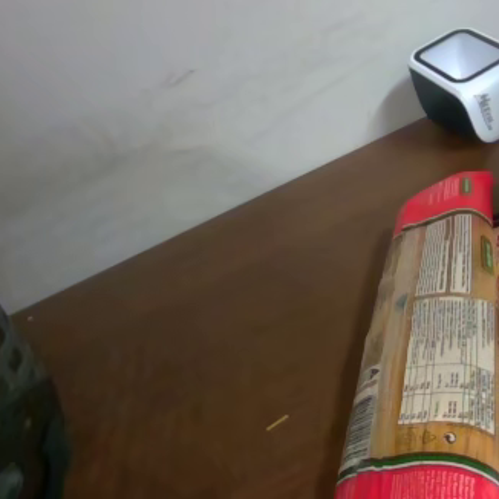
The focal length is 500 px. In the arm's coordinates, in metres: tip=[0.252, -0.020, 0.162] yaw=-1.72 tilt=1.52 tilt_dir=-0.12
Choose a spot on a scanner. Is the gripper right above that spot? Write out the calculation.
Scanner: pixel (476, 84)
Spot straight below the gripper: below the picture
Gap right in the picture ≈ 0.127 m
Gap up in the picture ≈ 0.414 m
Picture right, in the arm's axes = (cos(yaw), sin(yaw)) = (cos(-1.72), sin(-1.72)) = (-0.149, -0.989)
Picture up, in the arm's axes = (-sin(yaw), cos(yaw)) = (0.989, -0.149)
Move = gap right · picture right + gap up · picture up = 0.127 · (-0.149, -0.989) + 0.414 · (0.989, -0.149) = (0.391, -0.187) m
New position = tip + move = (0.252, -0.020) + (0.391, -0.187) = (0.643, -0.207) m
Distance to move = √(0.391² + (-0.187)²) = 0.433 m
Lined up (within 0.02 m)? 0.433 ≥ 0.02, so no
